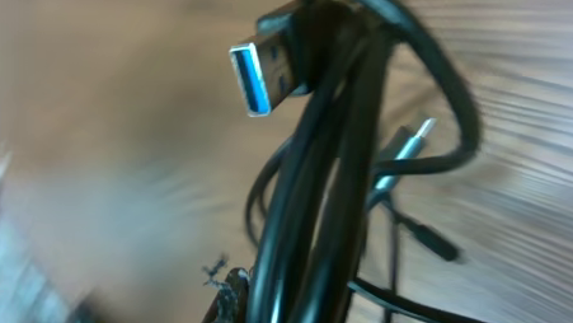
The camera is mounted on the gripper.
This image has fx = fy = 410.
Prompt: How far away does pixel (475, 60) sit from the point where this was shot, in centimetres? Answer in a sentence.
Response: The estimated depth of pixel (475, 60) from the camera is 24 cm.

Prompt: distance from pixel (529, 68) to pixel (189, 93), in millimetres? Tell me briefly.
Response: Straight-line distance, pixel (529, 68) to pixel (189, 93): 289 mm.

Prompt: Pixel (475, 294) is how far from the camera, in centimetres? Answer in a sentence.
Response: The range from the camera to pixel (475, 294) is 24 cm.

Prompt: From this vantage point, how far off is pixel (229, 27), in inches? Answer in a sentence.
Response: The z-distance from the camera to pixel (229, 27) is 15 in.

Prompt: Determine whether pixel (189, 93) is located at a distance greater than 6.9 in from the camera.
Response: Yes

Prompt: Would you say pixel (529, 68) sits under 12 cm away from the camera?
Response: No

